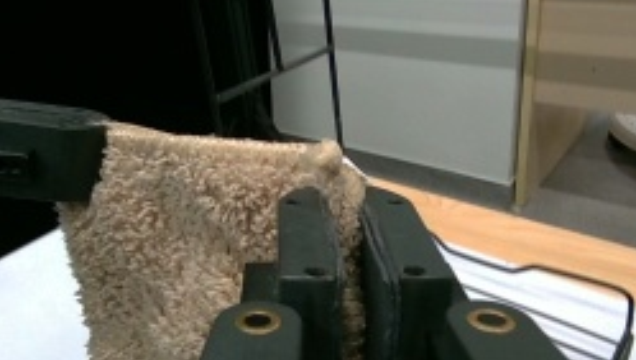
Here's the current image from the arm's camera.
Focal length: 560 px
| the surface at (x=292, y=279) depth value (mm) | 75 |
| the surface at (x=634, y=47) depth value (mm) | 1279 |
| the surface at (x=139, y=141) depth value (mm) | 155 |
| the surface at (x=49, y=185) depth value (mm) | 158 |
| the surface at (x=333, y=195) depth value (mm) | 105 |
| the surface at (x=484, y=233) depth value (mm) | 520 |
